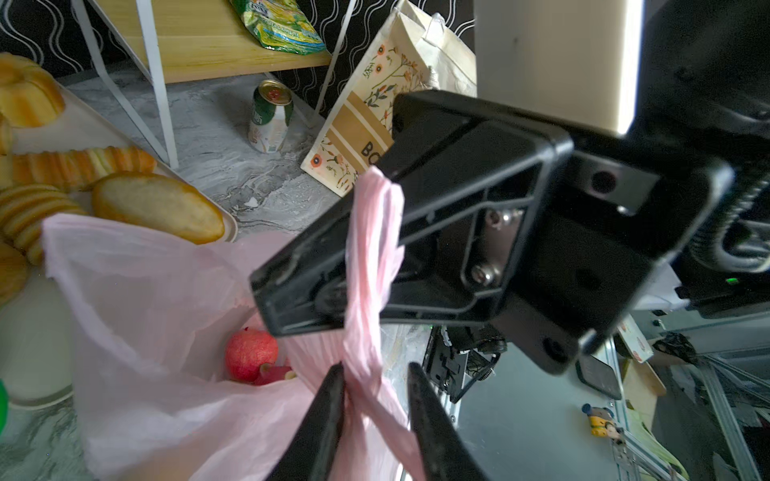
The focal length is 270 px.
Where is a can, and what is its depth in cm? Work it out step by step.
Pixel: (271, 106)
Endpoints: (252, 114), (289, 119)
Apparent size = sqrt((289 - 252)^2 + (119 - 114)^2) = 37 px
Real size: about 6.1 cm
Distance from the camera = focal length * real size / apparent size = 270 * 6.1 / 37 = 44.5 cm
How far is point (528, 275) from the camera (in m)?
0.094
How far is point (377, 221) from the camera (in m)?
0.066
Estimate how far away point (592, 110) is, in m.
0.079
